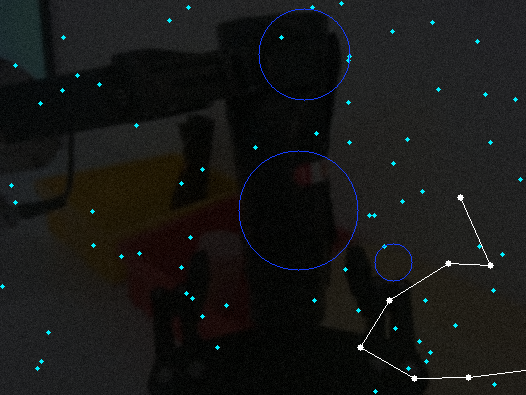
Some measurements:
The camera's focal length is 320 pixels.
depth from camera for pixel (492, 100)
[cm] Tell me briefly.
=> 31.7 cm.
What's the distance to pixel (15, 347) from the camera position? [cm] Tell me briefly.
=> Depth: 29.2 cm.
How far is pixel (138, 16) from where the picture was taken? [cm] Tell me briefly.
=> 57.0 cm.
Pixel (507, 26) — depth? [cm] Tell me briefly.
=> Around 28.8 cm.
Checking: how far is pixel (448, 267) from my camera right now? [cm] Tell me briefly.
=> Looks like 39.1 cm.
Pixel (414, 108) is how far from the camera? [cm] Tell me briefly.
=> 36.2 cm.
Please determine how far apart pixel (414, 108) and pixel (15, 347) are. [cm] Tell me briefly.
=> approx 46.7 cm
